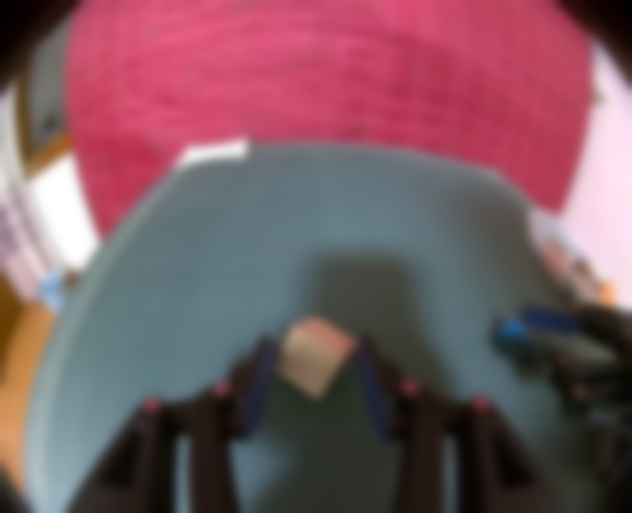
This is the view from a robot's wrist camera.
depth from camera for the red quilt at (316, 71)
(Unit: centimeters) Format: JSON {"estimate_cm": 36.1}
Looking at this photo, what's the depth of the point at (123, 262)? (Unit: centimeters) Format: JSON {"estimate_cm": 19.4}
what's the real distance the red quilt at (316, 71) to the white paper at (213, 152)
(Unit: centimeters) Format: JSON {"estimate_cm": 26.6}
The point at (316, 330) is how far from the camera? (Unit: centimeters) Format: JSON {"estimate_cm": 12.1}
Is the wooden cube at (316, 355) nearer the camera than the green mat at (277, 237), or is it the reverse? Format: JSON {"estimate": "wooden cube"}
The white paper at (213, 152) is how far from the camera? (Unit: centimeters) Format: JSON {"estimate_cm": 39.7}
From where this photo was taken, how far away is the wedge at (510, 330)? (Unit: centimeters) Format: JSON {"estimate_cm": 13.2}
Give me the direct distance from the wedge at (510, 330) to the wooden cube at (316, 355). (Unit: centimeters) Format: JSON {"estimate_cm": 14.1}
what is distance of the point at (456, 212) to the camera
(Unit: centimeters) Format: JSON {"estimate_cm": 28.0}
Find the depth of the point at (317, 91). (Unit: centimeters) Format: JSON {"estimate_cm": 39.2}
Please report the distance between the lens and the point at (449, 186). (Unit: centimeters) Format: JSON {"estimate_cm": 34.2}
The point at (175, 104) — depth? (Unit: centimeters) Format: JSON {"estimate_cm": 36.4}
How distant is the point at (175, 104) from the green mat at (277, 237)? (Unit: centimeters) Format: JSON {"estimate_cm": 45.9}
